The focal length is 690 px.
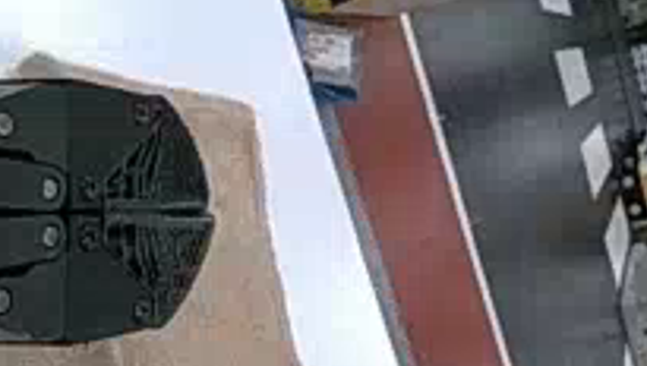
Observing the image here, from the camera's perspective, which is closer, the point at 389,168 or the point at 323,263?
the point at 323,263

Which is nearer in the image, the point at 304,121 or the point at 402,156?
the point at 304,121

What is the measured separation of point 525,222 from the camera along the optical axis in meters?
4.036

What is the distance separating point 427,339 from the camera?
98.23 inches

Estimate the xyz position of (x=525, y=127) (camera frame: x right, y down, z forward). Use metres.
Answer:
(1.389, -0.382, 4.569)

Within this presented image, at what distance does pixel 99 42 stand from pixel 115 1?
0.031 meters

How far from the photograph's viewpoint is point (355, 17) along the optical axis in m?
2.659

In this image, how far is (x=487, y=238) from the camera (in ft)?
11.086

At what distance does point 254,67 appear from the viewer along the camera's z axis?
49.8 cm

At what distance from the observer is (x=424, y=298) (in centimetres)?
254.5

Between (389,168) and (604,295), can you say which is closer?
(389,168)

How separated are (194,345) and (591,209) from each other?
6278 millimetres

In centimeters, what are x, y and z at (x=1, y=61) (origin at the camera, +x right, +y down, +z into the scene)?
(-14.5, -5.5, 34.3)

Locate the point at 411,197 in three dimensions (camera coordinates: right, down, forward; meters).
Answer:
(0.352, 0.056, 2.671)

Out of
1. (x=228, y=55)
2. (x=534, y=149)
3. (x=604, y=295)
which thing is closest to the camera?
(x=228, y=55)

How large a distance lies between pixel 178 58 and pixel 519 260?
357.3 cm

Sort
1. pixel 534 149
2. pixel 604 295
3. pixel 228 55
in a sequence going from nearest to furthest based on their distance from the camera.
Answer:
pixel 228 55
pixel 534 149
pixel 604 295

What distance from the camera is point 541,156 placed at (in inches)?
189.37

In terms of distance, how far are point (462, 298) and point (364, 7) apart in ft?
4.149

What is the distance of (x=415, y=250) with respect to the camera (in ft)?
8.497

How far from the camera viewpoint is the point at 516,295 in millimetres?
3542

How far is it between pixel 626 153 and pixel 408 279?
7898mm

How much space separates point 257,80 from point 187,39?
0.207 ft
